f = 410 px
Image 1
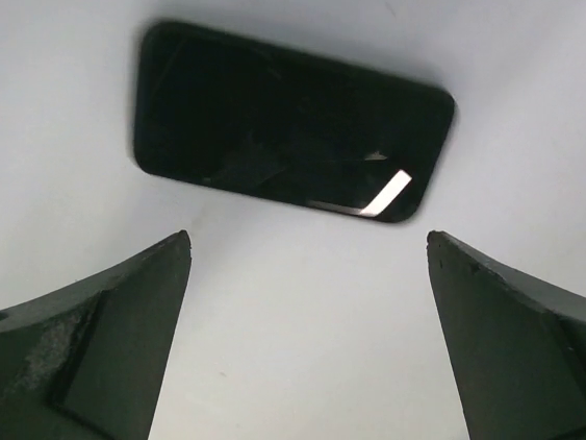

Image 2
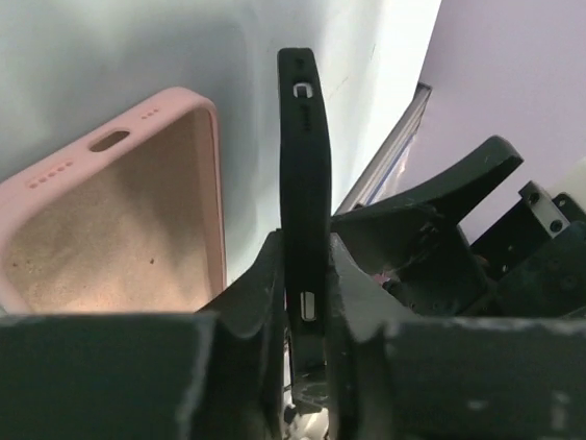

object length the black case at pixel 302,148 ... 131 millimetres.
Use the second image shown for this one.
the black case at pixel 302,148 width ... 13 millimetres.
